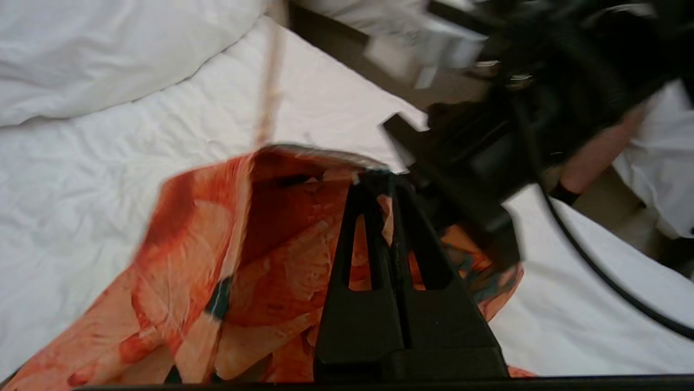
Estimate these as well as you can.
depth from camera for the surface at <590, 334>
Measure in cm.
46.3cm.
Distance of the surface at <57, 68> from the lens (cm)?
64.5cm.
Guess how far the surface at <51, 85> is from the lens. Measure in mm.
653mm.
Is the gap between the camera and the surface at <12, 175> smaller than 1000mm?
Yep.
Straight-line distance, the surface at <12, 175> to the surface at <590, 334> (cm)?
91.4cm.
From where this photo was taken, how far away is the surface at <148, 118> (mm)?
703mm.
